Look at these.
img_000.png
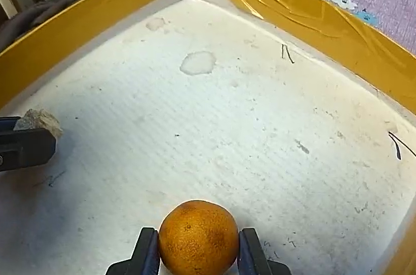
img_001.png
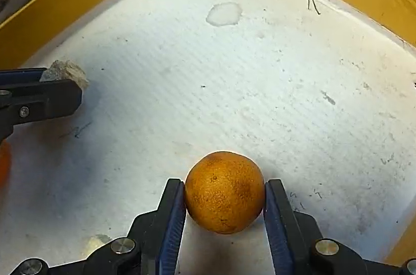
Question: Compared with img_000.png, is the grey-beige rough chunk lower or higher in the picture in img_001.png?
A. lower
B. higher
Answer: B. higher

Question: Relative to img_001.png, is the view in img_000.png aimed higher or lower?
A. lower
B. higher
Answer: B. higher

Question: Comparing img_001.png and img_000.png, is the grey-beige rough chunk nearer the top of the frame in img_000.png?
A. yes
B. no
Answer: B. no

